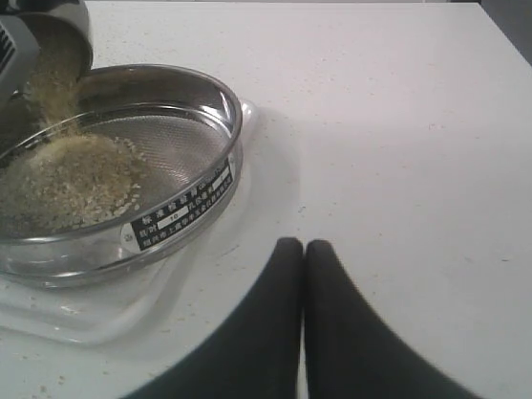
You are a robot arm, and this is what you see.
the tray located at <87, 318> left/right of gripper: left
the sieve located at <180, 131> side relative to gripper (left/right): left
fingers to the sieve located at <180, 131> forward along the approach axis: 30.1 centimetres
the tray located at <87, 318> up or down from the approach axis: down
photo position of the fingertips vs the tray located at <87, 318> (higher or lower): higher
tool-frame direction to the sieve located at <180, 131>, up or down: down
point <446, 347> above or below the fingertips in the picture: below
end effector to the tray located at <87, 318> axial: 12.7 centimetres
